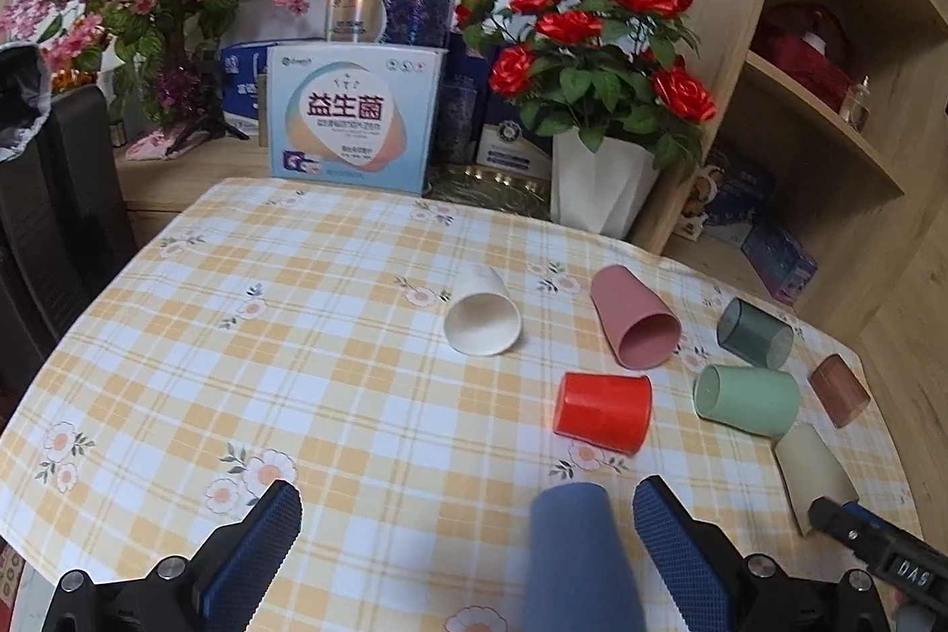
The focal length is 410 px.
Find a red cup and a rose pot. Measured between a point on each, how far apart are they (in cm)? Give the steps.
Red cup: pixel (606, 412), depth ≈ 28.3 cm
Rose pot: pixel (599, 191), depth ≈ 49.6 cm
Gap across the image ≈ 27.5 cm
Depth gap = 49.6 - 28.3 = 21.3 cm
Distance = sqrt(gap across the image^2 + depth gap^2) = sqrt(27.5^2 + 21.3^2) = 34.8 cm
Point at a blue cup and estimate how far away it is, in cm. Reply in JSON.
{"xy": [584, 604], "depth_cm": 17.6}
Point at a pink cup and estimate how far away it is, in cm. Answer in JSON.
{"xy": [633, 302], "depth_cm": 36.3}
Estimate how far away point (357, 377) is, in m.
0.323
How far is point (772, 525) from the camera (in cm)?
28.6
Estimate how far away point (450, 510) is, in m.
0.263
